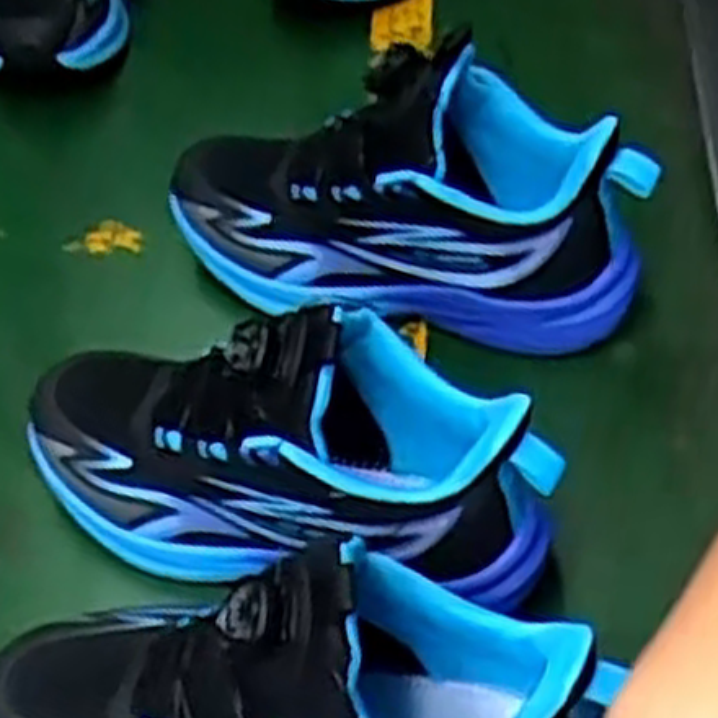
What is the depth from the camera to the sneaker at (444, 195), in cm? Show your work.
Edges: (172, 174), (639, 255)
Real size across the view ≈ 23.3 cm
Size in pixels = √((639 - 172)² + (255 - 174)²) = 474 px
Focal length ≈ 1260 px
Depth = focal length × real size / size in pixels = 1260 × 23.3 / 474 = 61.9 cm
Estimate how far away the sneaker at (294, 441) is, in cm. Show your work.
Edges: (29, 423), (563, 475)
Real size across the view ≈ 22.7 cm
Size in pixels = √((563 - 29)² + (475 - 423)²) = 537 px
Depth = focal length × real size / size in pixels = 1260 × 22.7 / 537 = 53.3 cm
